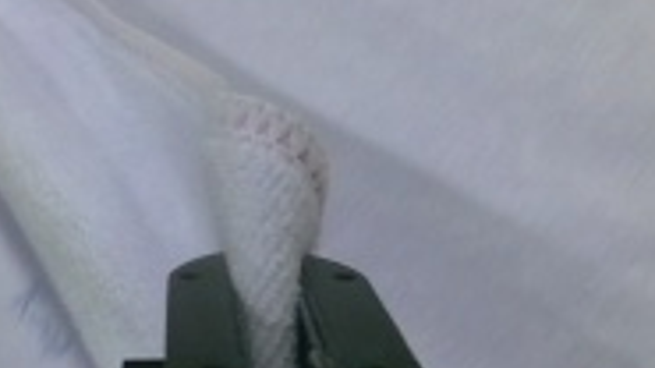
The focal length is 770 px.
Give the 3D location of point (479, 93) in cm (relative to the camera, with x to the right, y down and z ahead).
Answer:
(3.8, -2.3, 21.5)

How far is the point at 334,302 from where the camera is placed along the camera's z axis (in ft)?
0.314

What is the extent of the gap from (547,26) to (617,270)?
3.12 inches

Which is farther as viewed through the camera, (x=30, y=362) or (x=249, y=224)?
(x=30, y=362)

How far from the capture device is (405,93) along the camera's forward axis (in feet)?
0.724

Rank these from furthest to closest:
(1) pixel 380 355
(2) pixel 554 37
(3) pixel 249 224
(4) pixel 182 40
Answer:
(4) pixel 182 40, (2) pixel 554 37, (3) pixel 249 224, (1) pixel 380 355

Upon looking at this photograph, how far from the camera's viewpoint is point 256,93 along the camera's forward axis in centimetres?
23.4

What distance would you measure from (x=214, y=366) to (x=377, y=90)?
15.3 cm

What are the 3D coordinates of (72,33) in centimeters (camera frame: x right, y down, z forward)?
(-7.6, -4.5, 22.4)

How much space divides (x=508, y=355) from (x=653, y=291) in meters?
0.032

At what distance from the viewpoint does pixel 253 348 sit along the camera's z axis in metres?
0.095

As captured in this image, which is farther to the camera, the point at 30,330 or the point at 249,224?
the point at 30,330

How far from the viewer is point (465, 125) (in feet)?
0.686

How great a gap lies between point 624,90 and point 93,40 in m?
0.141

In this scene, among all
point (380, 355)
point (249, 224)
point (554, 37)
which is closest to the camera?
point (380, 355)

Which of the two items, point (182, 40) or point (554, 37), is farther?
point (182, 40)

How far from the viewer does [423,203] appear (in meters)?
0.196

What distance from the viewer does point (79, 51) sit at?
8.65 inches

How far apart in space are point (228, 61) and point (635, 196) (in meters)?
0.124

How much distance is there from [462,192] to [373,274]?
0.030 metres

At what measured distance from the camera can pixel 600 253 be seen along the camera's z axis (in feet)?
0.582

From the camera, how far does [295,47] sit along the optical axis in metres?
0.244

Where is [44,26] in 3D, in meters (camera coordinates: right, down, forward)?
(-0.085, -0.048, 0.226)
